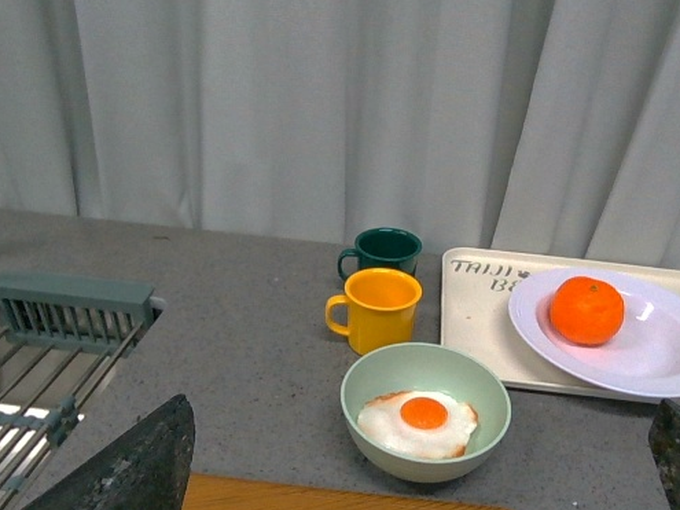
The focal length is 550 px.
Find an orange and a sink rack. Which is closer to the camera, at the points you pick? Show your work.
Orange: pixel (585, 311), depth ≈ 55.3 cm
Sink rack: pixel (33, 356), depth ≈ 64.1 cm
Comparison: 55.3 < 64.1
Closer to the camera: orange
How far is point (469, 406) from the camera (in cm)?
46.7
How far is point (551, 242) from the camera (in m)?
0.73
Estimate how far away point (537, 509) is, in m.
0.42
